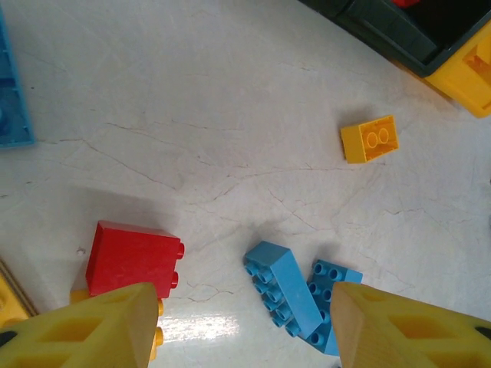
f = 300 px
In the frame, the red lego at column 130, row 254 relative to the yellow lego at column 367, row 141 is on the left.
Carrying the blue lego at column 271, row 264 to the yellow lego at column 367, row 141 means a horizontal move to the right in the frame.
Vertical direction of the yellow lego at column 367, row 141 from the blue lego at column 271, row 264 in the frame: up
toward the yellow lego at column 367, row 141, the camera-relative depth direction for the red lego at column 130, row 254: farther
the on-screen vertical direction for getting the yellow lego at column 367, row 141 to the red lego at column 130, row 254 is down
